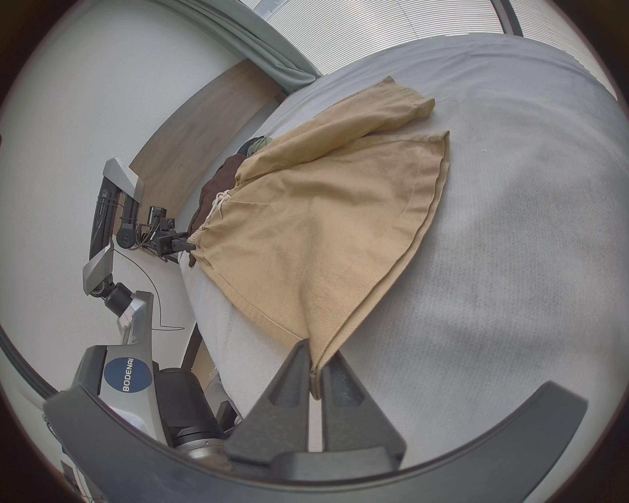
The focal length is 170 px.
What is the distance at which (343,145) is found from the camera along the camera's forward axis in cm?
20.9

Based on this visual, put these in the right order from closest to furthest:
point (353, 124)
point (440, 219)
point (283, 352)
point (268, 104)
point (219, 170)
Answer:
point (440, 219) < point (283, 352) < point (353, 124) < point (219, 170) < point (268, 104)

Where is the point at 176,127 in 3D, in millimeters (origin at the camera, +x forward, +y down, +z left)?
(667, -716, 789)

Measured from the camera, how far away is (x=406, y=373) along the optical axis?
0.079 metres

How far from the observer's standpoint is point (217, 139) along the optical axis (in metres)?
0.844

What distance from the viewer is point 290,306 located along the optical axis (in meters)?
0.139

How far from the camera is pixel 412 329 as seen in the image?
0.088 m

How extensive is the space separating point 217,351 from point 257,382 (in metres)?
0.106

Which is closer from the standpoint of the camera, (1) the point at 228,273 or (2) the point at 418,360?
(2) the point at 418,360

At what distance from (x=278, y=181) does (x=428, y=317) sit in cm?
25.5

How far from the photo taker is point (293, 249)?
6.75 inches

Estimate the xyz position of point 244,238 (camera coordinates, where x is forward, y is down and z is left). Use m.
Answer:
(0.245, -0.020, 0.103)

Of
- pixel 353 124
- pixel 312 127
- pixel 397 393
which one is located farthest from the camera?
pixel 312 127

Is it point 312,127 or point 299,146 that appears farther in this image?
point 312,127

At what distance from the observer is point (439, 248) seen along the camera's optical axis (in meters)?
0.097

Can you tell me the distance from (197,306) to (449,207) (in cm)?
44.4

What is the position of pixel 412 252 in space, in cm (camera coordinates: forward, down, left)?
(10.2, 0.0, -6.6)

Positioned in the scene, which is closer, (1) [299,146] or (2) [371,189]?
(2) [371,189]

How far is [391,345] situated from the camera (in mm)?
91

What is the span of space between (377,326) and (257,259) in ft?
0.501

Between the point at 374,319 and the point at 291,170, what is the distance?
239mm

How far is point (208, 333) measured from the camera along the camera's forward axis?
23.9 centimetres

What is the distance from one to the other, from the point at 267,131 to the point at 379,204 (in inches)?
28.59
